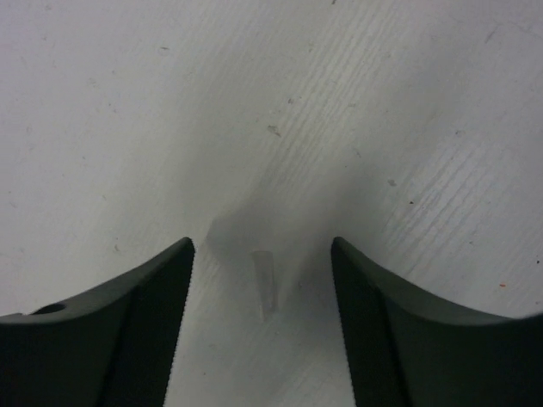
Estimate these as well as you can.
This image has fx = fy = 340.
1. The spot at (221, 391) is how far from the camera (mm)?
approx. 172 mm
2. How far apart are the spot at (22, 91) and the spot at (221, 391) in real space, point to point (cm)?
approx. 18.7 cm
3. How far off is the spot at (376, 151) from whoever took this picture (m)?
approx. 0.144 m
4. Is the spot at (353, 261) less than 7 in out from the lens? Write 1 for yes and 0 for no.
1
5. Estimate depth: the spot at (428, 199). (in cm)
approx. 14.2 cm
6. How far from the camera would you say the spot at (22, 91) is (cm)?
approx. 17.5 cm
